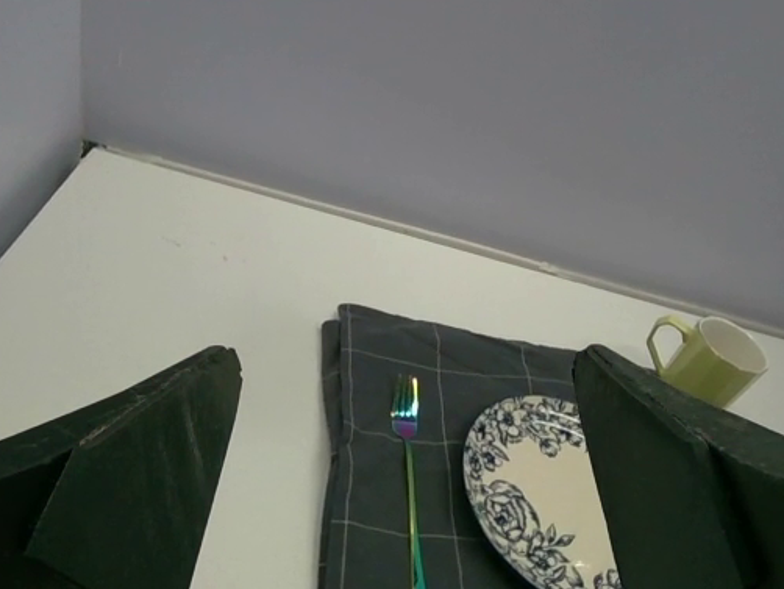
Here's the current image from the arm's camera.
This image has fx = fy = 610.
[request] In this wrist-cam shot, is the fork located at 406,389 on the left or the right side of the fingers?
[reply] Left.
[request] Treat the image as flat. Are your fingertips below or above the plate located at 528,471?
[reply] Above.
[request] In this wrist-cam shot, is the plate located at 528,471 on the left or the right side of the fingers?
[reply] Right.
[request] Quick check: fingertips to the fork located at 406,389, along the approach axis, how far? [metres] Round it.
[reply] 0.21 m.
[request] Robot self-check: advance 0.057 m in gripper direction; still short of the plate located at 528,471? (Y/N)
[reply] Y.
